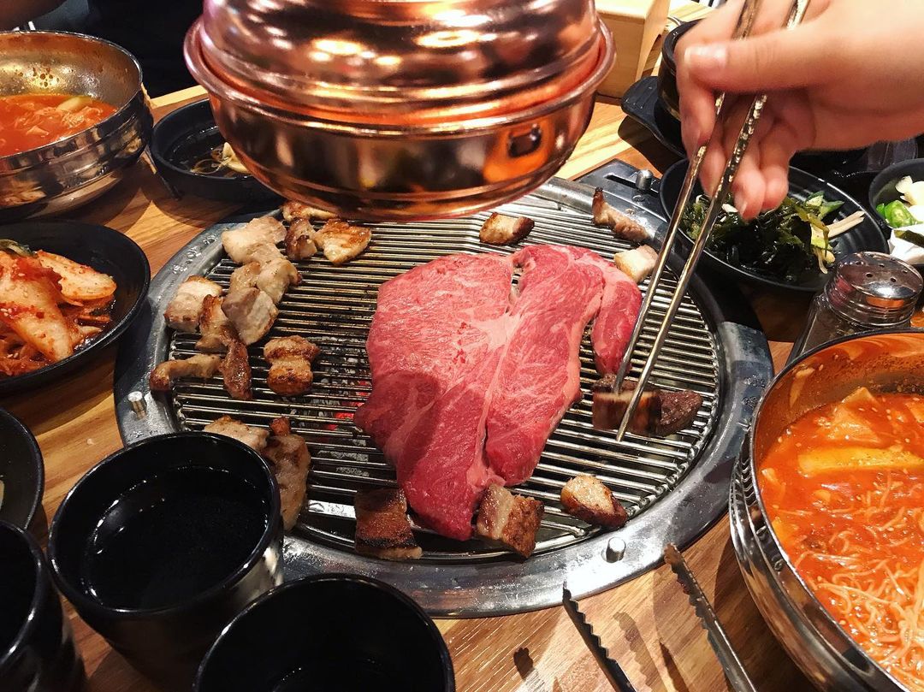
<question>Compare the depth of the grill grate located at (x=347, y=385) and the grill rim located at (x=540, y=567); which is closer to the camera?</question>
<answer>grill rim</answer>
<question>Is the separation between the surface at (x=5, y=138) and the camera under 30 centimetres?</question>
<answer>Nope</answer>
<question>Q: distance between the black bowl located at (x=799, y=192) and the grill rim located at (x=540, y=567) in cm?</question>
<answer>34.5</answer>
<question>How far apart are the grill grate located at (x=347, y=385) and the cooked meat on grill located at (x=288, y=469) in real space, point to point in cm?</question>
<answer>7.7</answer>
